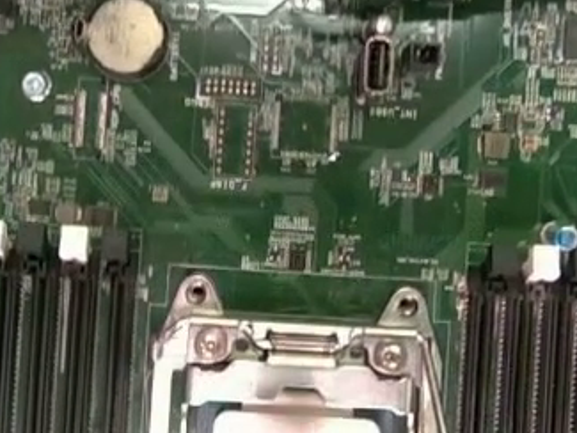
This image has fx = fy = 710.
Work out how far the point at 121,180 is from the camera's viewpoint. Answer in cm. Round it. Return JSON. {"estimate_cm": 18}
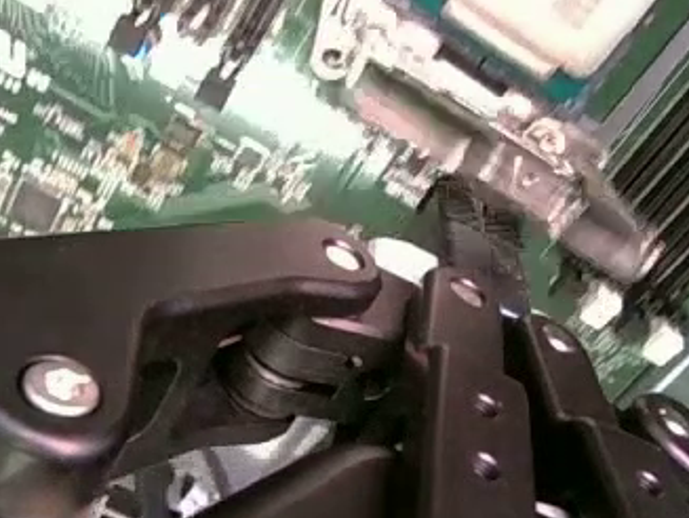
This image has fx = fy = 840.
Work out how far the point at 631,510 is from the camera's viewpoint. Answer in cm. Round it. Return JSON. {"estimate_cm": 8}
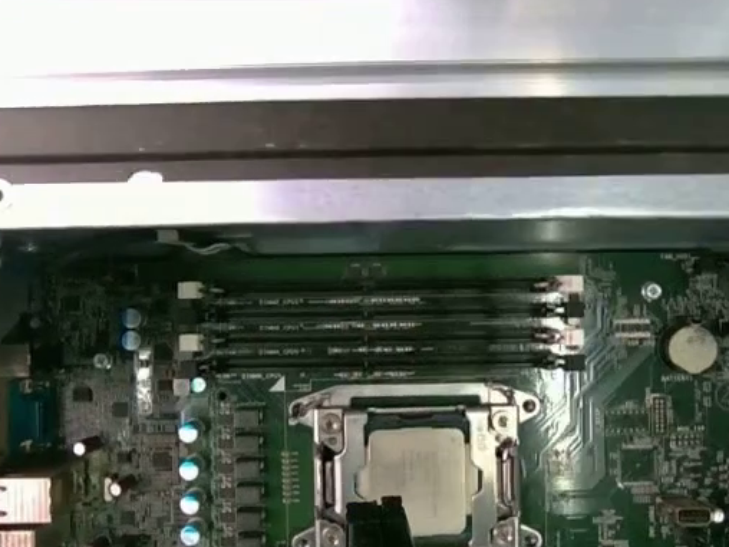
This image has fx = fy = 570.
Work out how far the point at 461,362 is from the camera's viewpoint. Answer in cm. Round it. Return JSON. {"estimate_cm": 23}
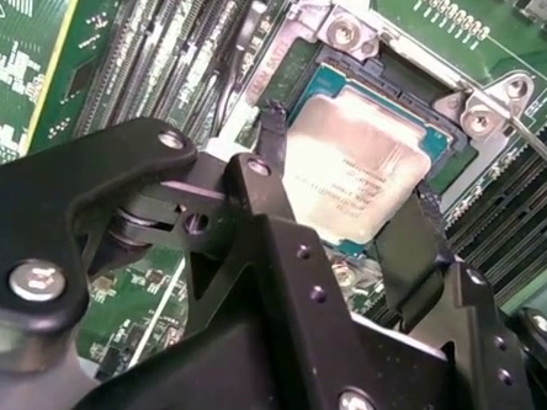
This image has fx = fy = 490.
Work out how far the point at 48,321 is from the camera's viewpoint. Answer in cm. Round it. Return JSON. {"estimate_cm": 6}
